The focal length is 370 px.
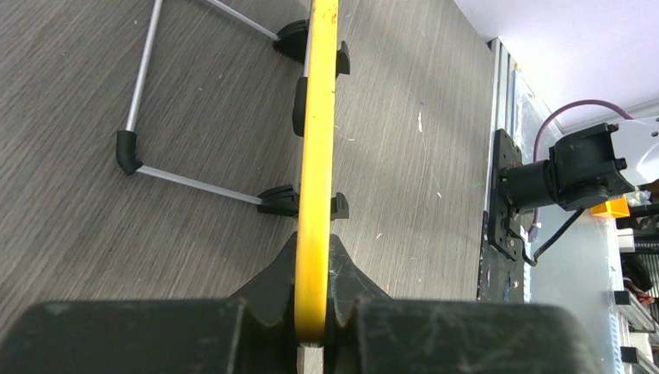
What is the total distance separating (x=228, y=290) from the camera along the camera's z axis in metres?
0.243

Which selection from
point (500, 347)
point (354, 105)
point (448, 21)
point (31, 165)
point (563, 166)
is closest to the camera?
point (500, 347)

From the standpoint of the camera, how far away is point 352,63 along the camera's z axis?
391 millimetres

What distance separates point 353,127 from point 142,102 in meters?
0.195

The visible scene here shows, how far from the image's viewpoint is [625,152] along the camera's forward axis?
42.0 centimetres

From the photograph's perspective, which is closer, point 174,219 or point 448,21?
point 174,219

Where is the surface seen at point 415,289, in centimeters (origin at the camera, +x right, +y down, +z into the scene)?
(8.5, 10.2, 37.1)

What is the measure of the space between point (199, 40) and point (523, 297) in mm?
508

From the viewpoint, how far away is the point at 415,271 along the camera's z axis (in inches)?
14.86

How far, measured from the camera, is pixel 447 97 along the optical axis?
51.2cm

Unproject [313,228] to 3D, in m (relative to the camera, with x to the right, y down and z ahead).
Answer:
(-0.003, 0.008, 0.068)

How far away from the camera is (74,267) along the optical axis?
190 mm

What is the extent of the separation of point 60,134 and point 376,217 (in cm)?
25.7

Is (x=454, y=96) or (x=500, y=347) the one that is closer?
(x=500, y=347)

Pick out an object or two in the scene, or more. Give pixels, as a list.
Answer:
- silver wire stand (139,84)

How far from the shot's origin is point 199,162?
251 mm

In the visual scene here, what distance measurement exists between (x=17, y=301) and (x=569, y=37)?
0.821 meters

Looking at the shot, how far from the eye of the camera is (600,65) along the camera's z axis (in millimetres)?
694
